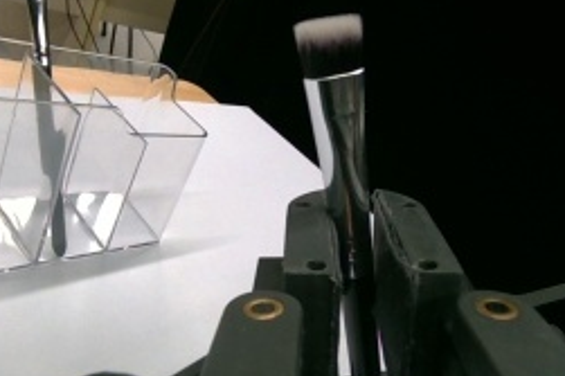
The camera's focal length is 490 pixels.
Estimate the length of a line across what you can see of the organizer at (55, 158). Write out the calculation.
True size ≈ 11.4 cm
Edges: (44, 261), (70, 51)
Size in the image = √((70 − 44)² + (261 − 51)²) = 212 px
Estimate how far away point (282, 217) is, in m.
0.43
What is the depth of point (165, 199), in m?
0.30
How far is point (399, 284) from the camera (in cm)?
8.0
